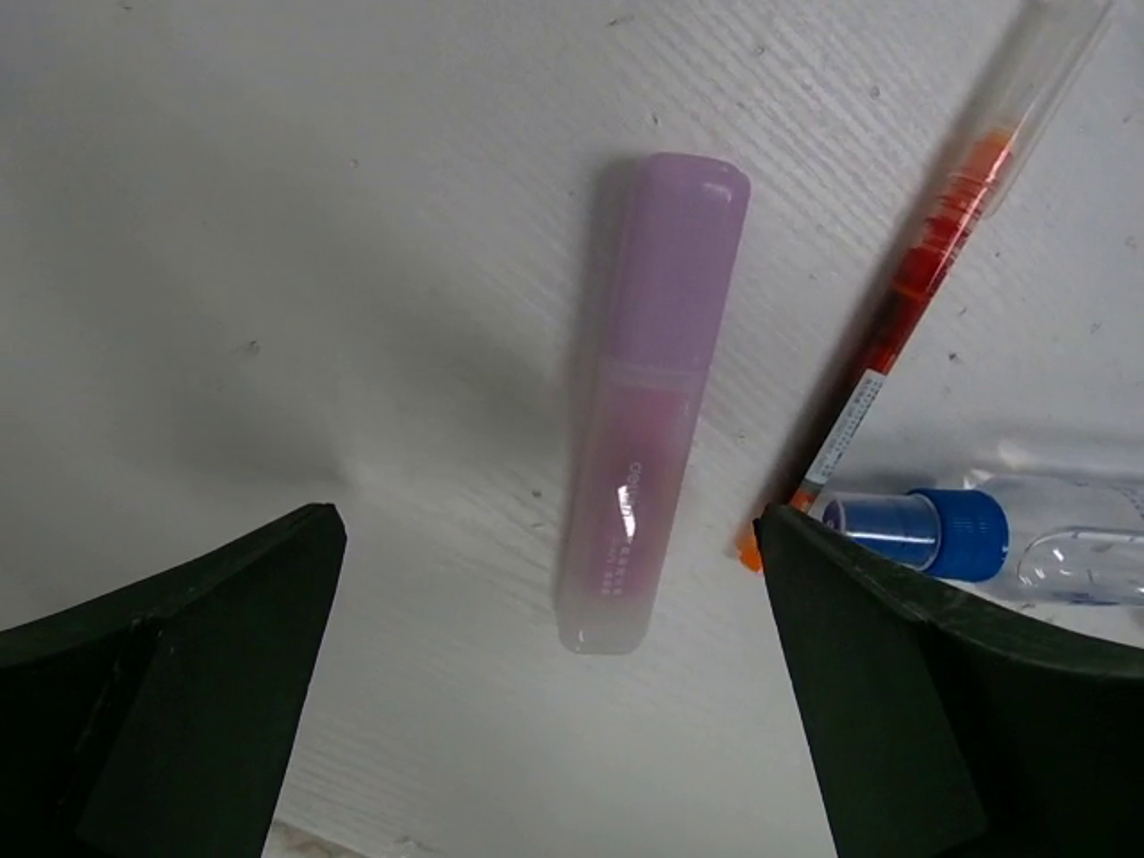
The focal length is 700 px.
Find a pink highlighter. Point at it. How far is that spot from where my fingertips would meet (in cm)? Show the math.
Where the fingertips would meet: pixel (549, 515), depth ≈ 14.9 cm
Pink highlighter: pixel (644, 403), depth ≈ 14.7 cm
Ahead = object depth − fingertip depth = 14.7 − 14.9 = -0.2 cm
Right of the fingertips ≈ 2.0 cm
Down from the fingertips ≈ -2.4 cm
Total distance = √(ahead² + right² + down²) = √((-0.2)² + 2.0² + (-2.4)²) = 3.1 cm
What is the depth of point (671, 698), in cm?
19.9
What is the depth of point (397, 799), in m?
0.200
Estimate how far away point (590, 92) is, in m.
0.137
